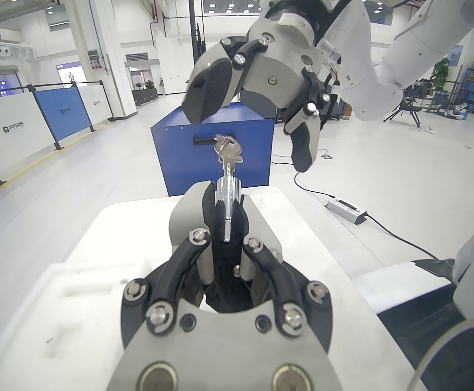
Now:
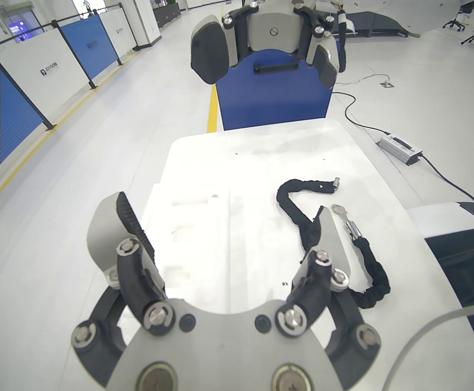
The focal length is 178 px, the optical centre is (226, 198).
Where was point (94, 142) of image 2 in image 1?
[41, 202]
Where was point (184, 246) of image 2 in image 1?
[58, 364]
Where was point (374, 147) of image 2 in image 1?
[324, 209]
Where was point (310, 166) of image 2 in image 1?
hidden
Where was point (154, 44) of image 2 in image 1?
[129, 118]
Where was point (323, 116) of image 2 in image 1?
[266, 184]
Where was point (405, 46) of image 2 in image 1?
[337, 126]
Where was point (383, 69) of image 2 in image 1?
[322, 145]
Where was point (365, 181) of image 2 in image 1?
[308, 252]
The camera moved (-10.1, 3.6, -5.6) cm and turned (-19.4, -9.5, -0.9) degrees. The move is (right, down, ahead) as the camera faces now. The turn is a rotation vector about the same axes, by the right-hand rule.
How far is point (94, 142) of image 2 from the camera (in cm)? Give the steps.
Same point in image 1: (41, 202)
Lens distortion: too large to triangulate
Depth ≈ 201.8 cm
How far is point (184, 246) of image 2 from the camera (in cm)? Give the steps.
Same point in image 1: (58, 364)
Lens distortion: too large to triangulate
Depth ≈ 35.6 cm
